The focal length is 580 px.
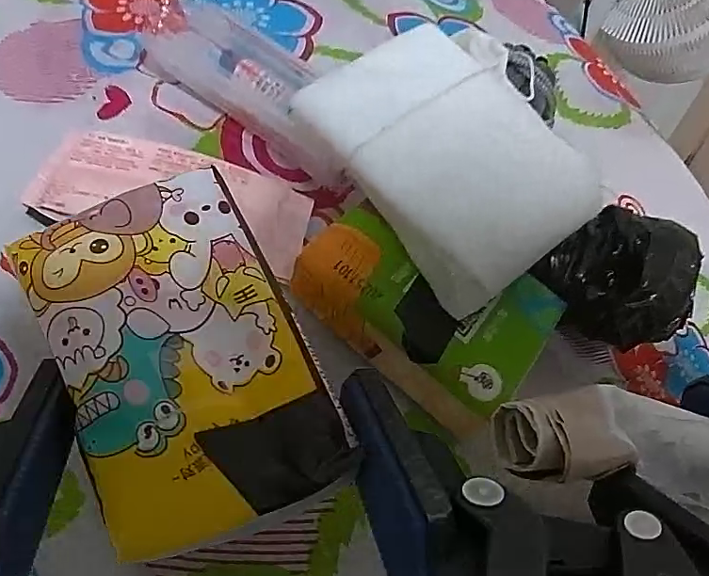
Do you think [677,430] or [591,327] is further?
[591,327]

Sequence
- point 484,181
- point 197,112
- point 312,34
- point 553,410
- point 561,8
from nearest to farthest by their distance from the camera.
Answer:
point 553,410
point 484,181
point 197,112
point 312,34
point 561,8

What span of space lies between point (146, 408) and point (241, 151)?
0.13 metres

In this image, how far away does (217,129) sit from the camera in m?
0.21

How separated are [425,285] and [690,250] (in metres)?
0.10

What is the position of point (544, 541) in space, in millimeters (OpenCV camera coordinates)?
(29, 37, 76)

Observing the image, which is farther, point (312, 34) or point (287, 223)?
point (312, 34)

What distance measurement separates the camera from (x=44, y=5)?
230 mm

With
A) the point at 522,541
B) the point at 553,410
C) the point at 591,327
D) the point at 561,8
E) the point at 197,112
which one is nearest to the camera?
the point at 522,541

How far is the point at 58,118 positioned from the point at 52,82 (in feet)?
0.08

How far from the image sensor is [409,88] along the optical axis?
0.17 metres

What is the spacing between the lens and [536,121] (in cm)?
17.8

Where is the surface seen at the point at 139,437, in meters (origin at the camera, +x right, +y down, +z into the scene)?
(-0.035, 0.026, 0.092)

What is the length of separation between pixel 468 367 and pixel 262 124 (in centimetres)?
11.3

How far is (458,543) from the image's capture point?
0.08 m

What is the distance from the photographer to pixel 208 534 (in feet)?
0.30

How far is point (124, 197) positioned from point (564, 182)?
0.13 m

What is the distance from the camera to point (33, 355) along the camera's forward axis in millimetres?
144

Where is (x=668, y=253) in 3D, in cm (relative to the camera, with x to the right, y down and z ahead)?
(10.8, -0.8, 17.6)

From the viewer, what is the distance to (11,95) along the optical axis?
7.59 inches

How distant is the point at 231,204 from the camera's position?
121mm

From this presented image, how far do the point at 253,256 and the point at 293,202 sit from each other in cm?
8.0

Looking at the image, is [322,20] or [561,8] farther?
[561,8]
